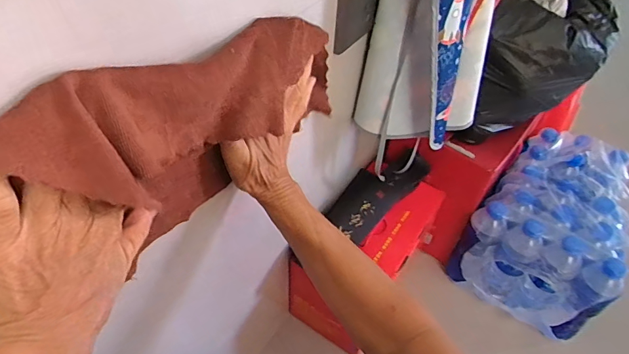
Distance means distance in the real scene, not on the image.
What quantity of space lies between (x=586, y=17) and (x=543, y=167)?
10.42 inches

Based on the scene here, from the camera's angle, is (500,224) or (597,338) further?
(597,338)

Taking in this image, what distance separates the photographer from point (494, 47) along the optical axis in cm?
63.3

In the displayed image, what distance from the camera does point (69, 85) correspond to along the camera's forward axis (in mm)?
224

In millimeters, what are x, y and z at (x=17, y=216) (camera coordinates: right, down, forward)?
(-157, 21, 229)

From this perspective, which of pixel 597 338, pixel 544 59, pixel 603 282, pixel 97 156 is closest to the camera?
pixel 97 156

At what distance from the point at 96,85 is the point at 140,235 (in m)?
0.123

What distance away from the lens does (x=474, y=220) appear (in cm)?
76.8

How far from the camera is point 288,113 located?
0.421 m

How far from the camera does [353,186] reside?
800 millimetres

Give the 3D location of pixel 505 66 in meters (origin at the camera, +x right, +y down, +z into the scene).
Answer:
(0.284, -0.165, 0.635)

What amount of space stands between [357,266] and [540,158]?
1.989ft

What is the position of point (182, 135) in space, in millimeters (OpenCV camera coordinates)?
(-96, -30, 313)

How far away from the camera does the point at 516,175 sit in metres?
0.817

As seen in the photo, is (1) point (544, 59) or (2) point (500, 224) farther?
(2) point (500, 224)

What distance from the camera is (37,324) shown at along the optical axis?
23.8 centimetres

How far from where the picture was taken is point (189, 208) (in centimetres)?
37.8

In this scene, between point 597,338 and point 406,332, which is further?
point 597,338

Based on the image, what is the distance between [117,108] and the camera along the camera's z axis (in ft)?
0.803

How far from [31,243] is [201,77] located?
0.464ft

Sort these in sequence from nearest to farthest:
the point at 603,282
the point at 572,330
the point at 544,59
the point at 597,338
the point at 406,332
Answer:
the point at 406,332
the point at 544,59
the point at 603,282
the point at 572,330
the point at 597,338

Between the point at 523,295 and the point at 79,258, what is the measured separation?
0.774 m

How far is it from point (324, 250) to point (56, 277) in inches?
8.51
